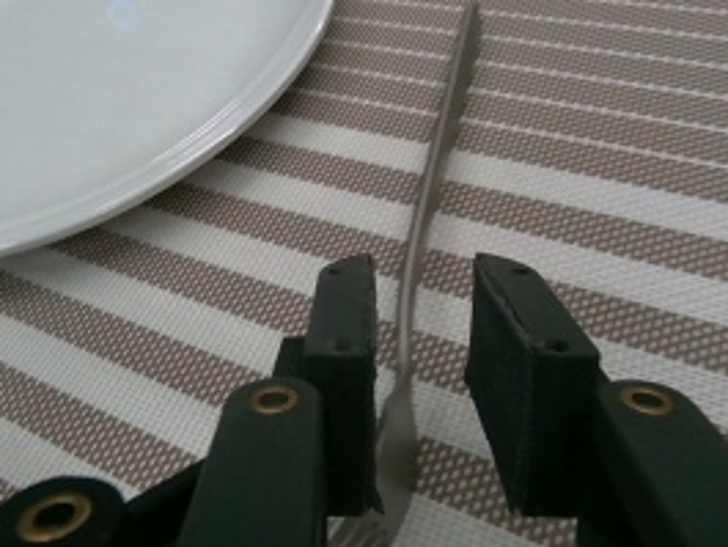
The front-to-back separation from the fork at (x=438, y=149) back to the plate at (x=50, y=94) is 4.8 cm.
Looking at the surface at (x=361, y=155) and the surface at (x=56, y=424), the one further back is the surface at (x=361, y=155).
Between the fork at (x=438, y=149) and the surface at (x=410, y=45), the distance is 5.2 cm.
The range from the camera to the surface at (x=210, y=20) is 22.0 cm.
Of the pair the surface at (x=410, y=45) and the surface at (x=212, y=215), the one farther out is the surface at (x=410, y=45).
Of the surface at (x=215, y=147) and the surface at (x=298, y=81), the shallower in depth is the surface at (x=215, y=147).
